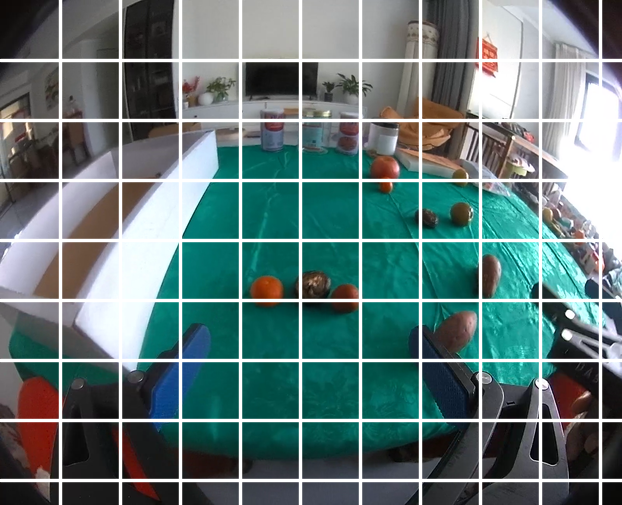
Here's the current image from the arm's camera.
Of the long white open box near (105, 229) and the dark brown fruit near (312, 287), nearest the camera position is the dark brown fruit.
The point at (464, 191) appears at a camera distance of 54cm.
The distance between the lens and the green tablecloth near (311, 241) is 34cm.
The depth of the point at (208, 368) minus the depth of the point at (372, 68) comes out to -199cm.
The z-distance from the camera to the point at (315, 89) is 239cm.
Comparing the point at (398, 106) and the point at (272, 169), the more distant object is the point at (398, 106).
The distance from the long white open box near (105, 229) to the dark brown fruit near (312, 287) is 40cm.
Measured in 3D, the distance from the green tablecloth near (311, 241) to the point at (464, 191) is 50cm.
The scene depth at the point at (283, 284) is 28cm.
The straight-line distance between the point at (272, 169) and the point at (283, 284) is 34cm.
